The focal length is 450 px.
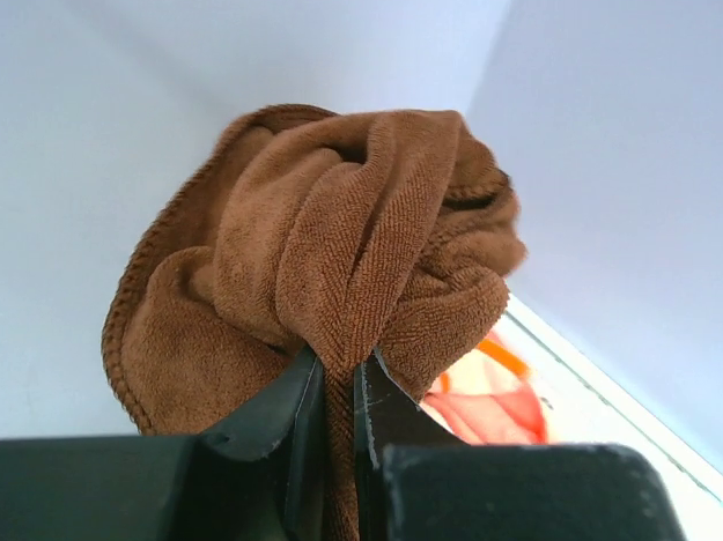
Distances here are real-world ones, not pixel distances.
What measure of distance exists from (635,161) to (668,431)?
300 millimetres

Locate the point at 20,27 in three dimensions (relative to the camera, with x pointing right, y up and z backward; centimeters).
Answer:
(-10.1, 7.2, -13.4)

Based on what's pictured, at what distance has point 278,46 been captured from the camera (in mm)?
204

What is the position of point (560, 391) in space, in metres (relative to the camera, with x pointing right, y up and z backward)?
(0.172, -0.104, -0.384)

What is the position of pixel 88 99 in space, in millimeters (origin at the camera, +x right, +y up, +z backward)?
(-98, 61, -162)

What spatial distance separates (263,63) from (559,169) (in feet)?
0.827

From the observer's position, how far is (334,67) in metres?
0.240

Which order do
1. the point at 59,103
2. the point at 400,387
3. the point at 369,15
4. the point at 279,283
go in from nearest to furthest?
the point at 400,387 < the point at 279,283 < the point at 59,103 < the point at 369,15

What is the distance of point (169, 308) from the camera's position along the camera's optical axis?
15.0 centimetres

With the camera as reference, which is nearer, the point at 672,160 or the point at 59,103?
the point at 59,103

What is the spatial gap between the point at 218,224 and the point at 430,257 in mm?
82

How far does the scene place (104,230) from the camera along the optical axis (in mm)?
206

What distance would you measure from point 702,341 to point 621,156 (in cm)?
17.0

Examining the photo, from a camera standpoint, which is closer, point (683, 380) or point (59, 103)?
point (59, 103)

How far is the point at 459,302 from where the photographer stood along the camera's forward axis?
5.15 inches

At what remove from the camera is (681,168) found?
282 mm

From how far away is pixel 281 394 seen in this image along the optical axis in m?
0.096

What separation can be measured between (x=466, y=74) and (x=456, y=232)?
9.94 inches

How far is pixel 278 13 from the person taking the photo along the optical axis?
0.632 ft

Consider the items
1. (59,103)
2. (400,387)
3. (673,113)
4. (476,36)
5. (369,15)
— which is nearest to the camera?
(400,387)

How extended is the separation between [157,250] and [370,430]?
0.121 m

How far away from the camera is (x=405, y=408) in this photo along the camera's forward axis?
8.7 cm

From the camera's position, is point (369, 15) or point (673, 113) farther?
point (673, 113)
